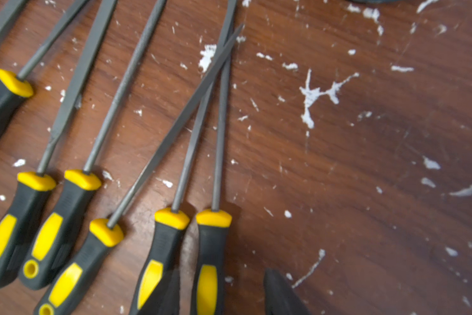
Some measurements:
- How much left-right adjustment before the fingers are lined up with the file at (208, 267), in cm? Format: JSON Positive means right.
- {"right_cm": -0.5}
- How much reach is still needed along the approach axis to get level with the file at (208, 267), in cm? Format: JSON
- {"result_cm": 0.8}
